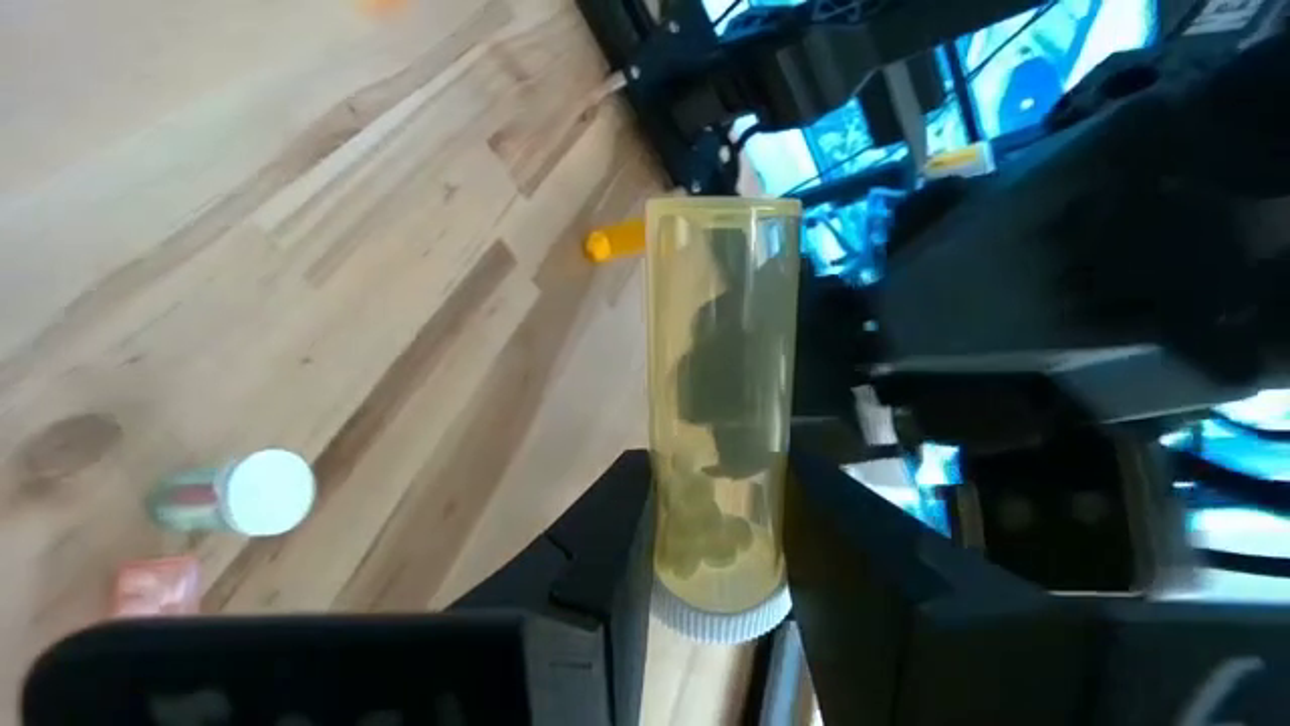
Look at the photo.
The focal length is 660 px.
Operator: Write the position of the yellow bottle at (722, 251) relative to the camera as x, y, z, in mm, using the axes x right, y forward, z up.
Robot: [9, 92, 16]
